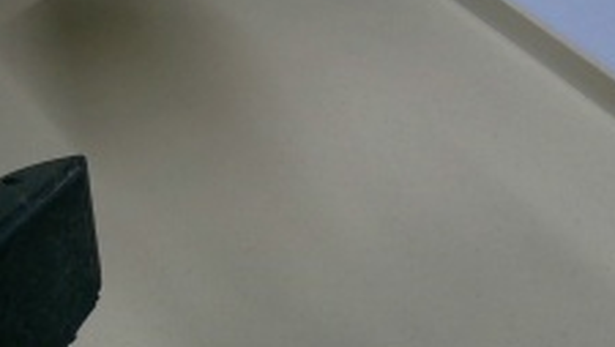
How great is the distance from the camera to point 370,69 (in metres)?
0.24

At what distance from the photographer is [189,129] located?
0.758 feet

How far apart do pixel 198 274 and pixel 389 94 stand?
10.0 centimetres

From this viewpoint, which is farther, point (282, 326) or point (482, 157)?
point (482, 157)

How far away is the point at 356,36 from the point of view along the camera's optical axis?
9.82 inches

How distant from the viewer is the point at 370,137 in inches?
8.89

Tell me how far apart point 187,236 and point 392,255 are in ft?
0.23

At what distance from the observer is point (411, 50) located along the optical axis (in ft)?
0.80

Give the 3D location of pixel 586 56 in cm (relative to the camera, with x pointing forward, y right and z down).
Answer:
(22.5, 10.9, -4.6)

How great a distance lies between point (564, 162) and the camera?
0.712ft

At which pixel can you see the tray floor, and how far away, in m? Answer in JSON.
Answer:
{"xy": [329, 225], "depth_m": 0.210}

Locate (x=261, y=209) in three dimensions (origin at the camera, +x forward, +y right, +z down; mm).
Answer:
(214, -16, 12)

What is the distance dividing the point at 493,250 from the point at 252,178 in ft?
0.29

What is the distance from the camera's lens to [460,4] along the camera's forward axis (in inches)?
9.97

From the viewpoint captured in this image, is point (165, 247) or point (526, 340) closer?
point (526, 340)

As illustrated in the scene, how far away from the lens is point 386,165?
220 mm

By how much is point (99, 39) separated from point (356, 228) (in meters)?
0.14

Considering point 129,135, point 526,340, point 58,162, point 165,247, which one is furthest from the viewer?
point 129,135
